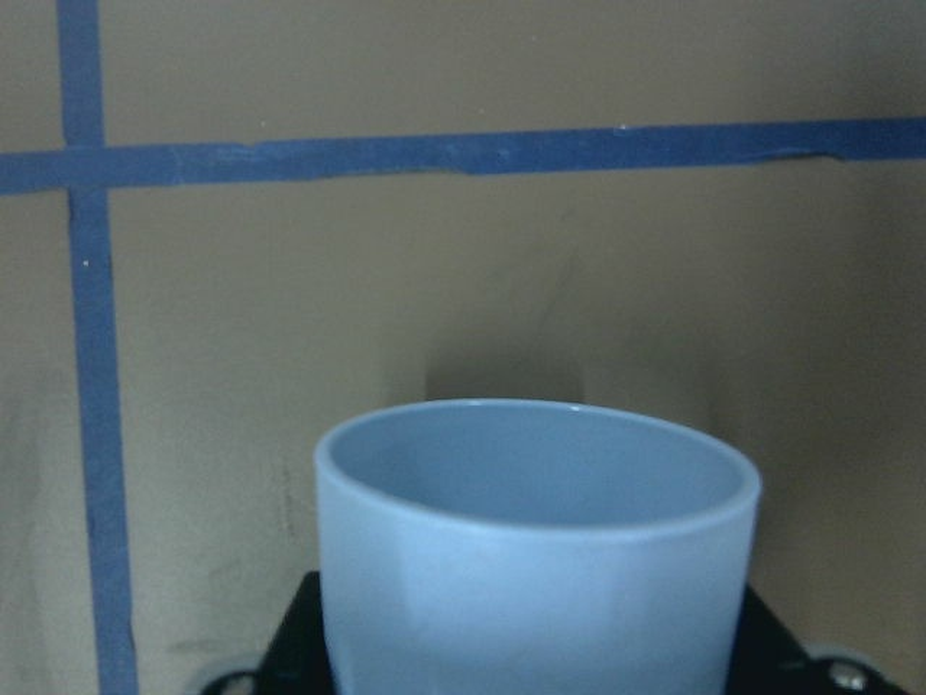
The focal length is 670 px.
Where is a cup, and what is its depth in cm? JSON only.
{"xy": [518, 546], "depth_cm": 10.1}
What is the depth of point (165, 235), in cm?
16.4
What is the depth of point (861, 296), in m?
0.165
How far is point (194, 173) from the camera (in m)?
0.163
